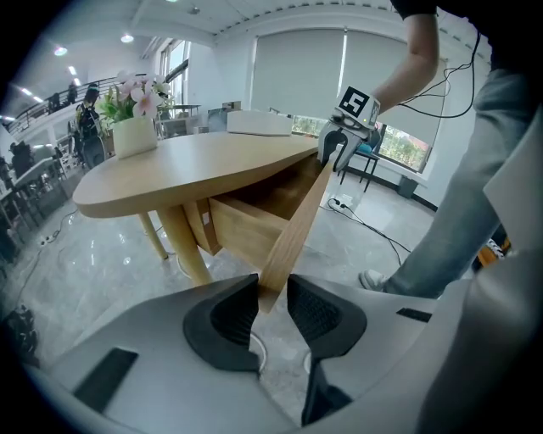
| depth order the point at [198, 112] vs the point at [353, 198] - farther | the point at [198, 112] |
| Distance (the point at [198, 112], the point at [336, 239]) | 4411 millimeters |
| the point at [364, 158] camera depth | 1729 millimeters |
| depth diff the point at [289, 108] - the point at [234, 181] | 1931 millimeters |
